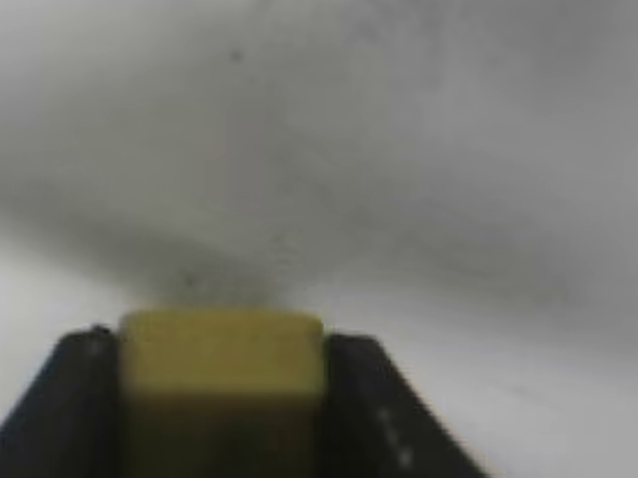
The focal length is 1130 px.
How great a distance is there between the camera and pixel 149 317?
0.365 ft

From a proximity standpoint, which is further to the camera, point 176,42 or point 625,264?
point 625,264

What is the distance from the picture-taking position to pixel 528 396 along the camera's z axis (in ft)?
0.529

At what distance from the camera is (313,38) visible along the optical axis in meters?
0.128

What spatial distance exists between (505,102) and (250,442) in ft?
0.170

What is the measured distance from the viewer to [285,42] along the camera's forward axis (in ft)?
0.420

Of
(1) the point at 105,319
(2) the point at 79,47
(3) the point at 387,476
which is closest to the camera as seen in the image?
(3) the point at 387,476

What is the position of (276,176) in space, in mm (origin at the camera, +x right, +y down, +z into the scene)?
(-5, -8, 138)

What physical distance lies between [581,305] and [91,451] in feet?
0.260

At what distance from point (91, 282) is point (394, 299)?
1.53 inches

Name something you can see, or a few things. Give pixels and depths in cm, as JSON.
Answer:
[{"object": "yellowish eraser", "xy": [220, 446], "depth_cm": 11.0}]

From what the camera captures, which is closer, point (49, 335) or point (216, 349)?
point (216, 349)

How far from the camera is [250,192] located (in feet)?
0.455

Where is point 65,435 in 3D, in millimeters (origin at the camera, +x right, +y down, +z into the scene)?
(-21, 16, 95)

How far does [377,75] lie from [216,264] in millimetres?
32

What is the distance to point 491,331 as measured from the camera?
0.507 ft

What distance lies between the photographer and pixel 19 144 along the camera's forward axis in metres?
0.131

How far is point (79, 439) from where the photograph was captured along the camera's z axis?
95mm
